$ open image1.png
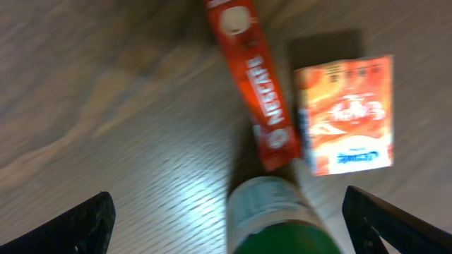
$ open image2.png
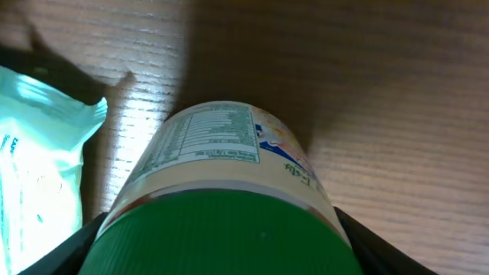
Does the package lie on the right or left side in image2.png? left
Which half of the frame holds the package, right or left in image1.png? right
